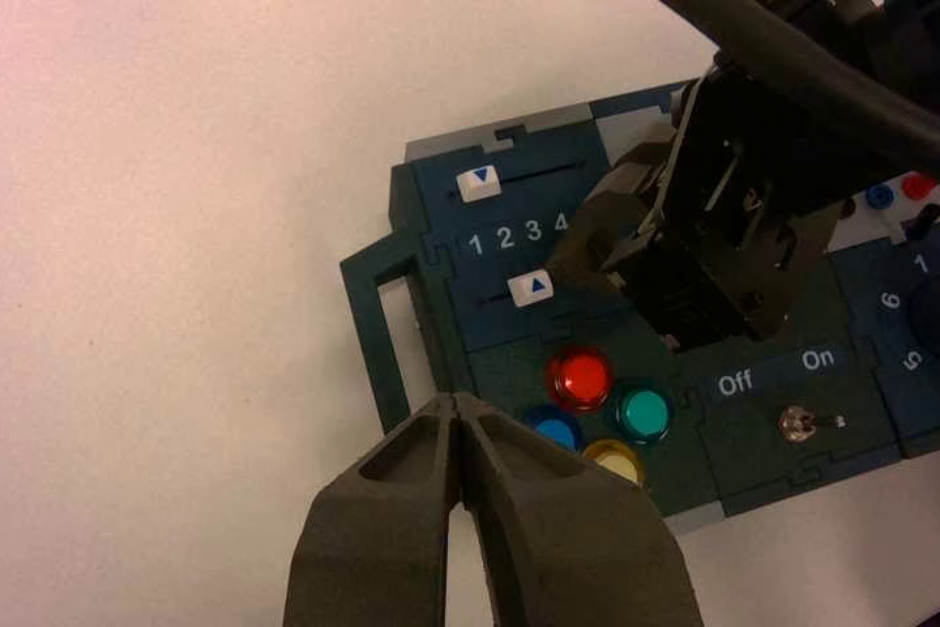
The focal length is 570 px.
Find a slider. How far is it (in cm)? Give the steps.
Position in the image: (532, 288)
Edges: (510, 294), (551, 281)
Size in pixels = sqrt((551 - 510)^2 + (294 - 281)^2) = 43 px
Real size: about 2.1 cm
Distance from the camera = focal length * real size / size in pixels = 570 * 2.1 / 43 = 27.8 cm
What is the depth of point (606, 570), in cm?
7.0
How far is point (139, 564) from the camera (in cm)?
32.4
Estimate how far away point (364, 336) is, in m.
0.268
